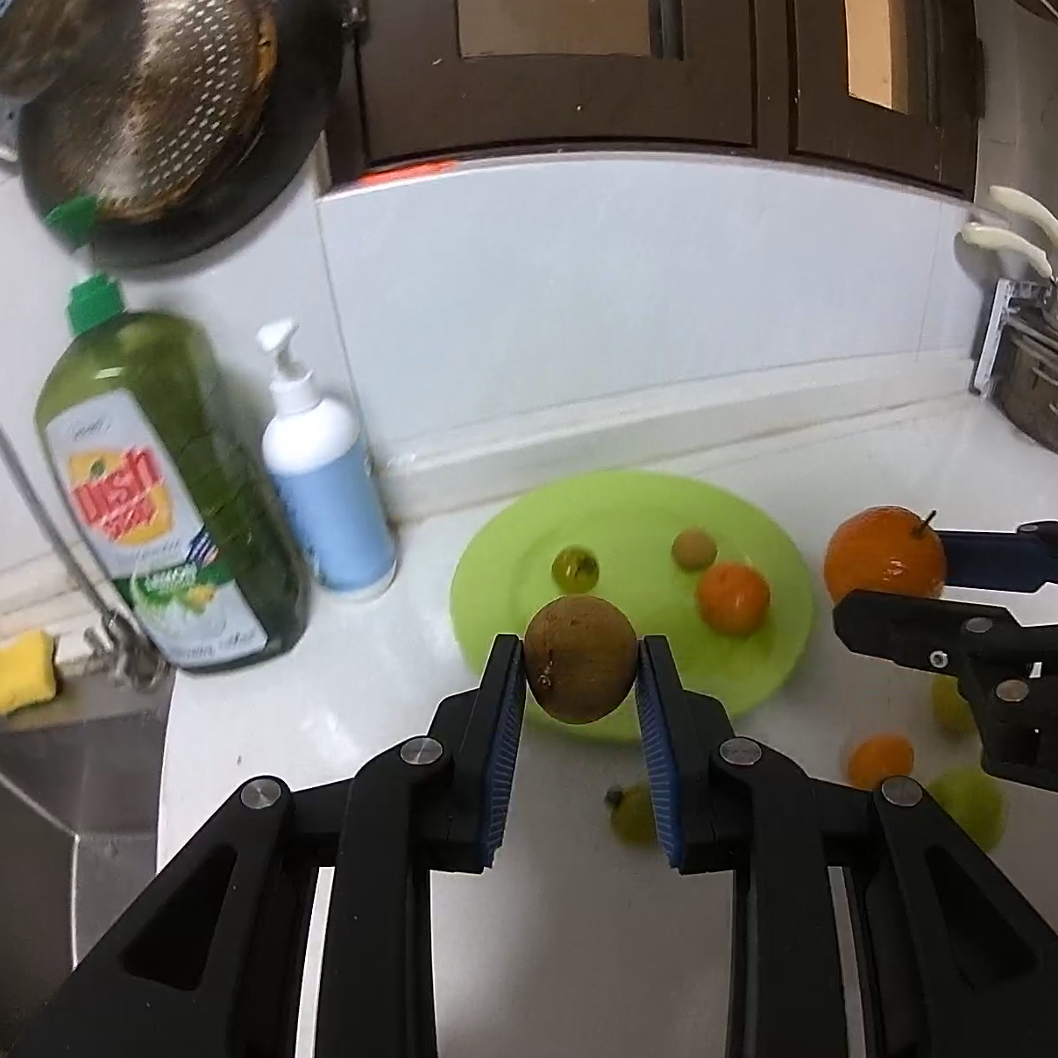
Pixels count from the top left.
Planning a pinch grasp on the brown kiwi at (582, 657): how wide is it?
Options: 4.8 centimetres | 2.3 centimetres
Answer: 2.3 centimetres
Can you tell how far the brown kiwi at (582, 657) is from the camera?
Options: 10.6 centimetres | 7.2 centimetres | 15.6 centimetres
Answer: 10.6 centimetres
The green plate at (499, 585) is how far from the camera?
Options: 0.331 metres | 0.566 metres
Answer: 0.331 metres
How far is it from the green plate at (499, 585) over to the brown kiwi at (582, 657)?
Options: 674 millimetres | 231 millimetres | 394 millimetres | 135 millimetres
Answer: 231 millimetres
